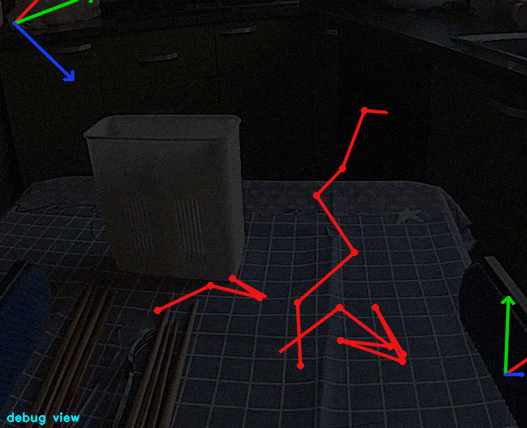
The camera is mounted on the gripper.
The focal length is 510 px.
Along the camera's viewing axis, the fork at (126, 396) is 37 cm out.
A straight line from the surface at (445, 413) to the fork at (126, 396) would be 24 cm long.
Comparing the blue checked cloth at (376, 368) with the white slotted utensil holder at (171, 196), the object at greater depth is the white slotted utensil holder.
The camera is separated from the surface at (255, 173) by 224 cm.
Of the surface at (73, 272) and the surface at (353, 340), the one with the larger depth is the surface at (73, 272).
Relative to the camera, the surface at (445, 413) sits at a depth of 35 cm.
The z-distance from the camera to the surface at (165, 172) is 45 cm.
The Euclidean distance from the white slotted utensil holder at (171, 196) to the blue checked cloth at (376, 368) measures 24 cm.
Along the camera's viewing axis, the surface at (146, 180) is 46 cm out.
